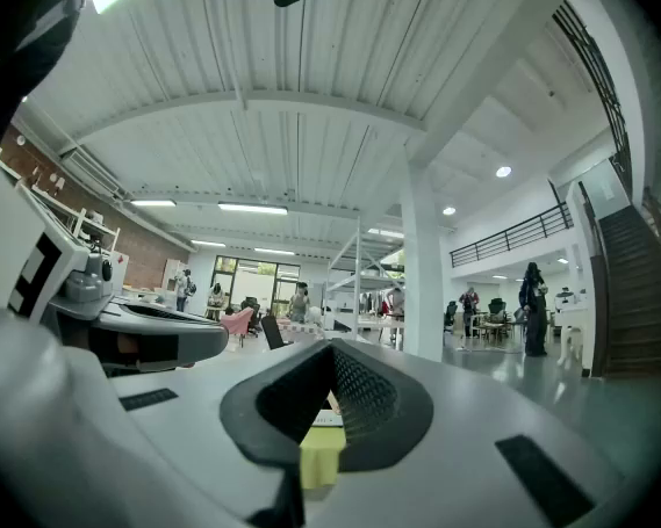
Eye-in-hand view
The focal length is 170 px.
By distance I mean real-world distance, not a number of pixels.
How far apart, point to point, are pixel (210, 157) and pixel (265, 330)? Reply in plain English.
The segment joining pixel (210, 157) and pixel (265, 330) has a length of 243.3 centimeters.

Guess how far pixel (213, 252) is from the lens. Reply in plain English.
The camera is separated from pixel (213, 252) by 505.6 centimeters.

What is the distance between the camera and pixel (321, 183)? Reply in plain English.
The camera is separated from pixel (321, 183) by 253.7 centimeters.

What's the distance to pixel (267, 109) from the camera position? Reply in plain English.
Pixel (267, 109) is at a depth of 116.9 centimeters.

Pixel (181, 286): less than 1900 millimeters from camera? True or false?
False.

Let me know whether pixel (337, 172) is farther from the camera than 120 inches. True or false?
False.

